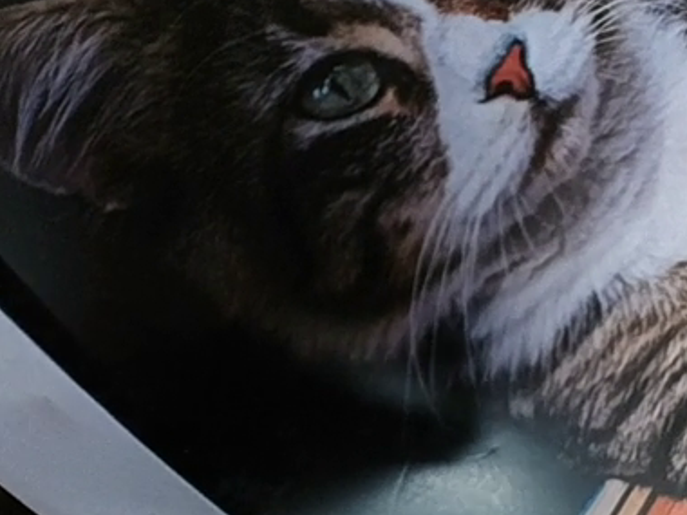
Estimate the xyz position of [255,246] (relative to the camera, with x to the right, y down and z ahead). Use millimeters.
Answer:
(-13, -2, 90)

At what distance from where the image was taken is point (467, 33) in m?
0.093

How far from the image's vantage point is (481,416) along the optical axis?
0.108 meters

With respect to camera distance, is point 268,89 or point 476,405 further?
point 476,405

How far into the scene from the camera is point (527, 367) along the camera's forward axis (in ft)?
0.357

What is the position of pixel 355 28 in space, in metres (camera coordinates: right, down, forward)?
(0.001, -0.034, 0.088)

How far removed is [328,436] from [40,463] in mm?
47

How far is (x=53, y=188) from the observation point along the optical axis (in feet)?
0.262

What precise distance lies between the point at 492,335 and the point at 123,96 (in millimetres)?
71

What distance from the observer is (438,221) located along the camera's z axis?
98 mm

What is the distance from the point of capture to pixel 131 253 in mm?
85

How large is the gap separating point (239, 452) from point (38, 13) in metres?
0.072

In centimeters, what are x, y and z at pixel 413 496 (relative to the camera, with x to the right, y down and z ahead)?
(1.2, 4.3, 10.7)

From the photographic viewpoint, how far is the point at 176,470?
0.303 feet

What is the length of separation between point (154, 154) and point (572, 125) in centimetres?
6.9

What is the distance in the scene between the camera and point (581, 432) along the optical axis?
116mm

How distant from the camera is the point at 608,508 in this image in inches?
4.89

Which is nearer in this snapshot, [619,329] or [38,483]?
[38,483]

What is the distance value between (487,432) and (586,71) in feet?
0.223

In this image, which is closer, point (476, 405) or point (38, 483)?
point (38, 483)

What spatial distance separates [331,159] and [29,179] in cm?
4.4
